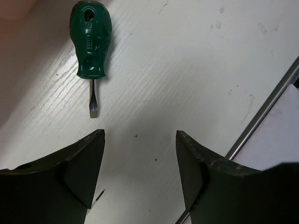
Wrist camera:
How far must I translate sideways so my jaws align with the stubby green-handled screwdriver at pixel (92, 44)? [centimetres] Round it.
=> left 4
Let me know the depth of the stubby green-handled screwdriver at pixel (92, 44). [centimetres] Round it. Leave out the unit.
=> 14
